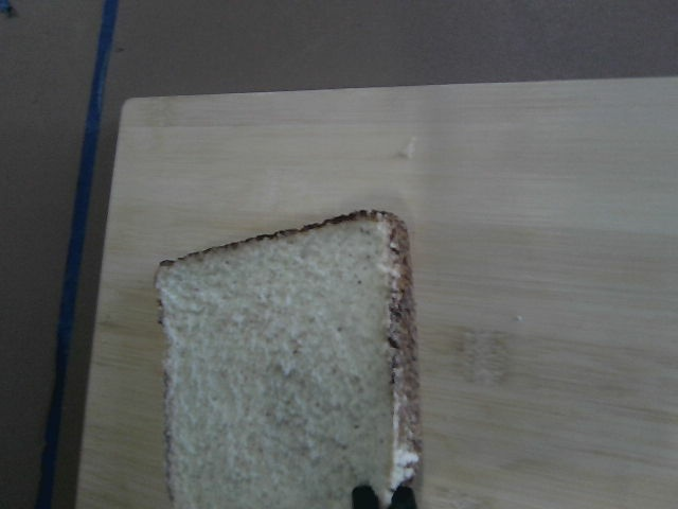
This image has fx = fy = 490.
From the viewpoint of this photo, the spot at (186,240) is 0.205m away.
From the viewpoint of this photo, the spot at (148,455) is 0.196m away.
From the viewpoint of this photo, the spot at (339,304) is 0.155m away.
